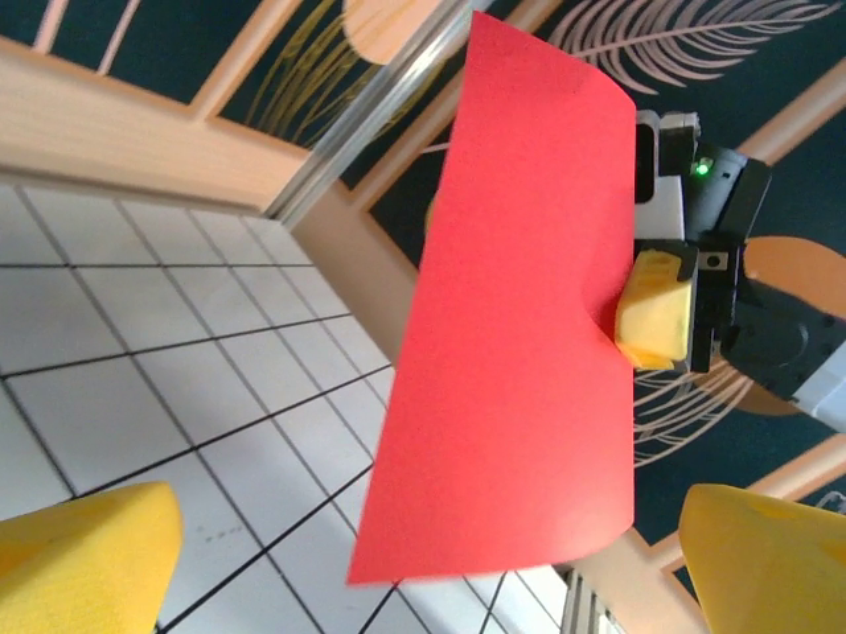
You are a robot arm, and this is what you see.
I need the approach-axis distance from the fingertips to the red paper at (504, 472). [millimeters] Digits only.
69

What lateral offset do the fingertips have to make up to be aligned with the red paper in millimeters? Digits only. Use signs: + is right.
+27

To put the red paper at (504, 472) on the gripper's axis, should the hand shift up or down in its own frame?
down

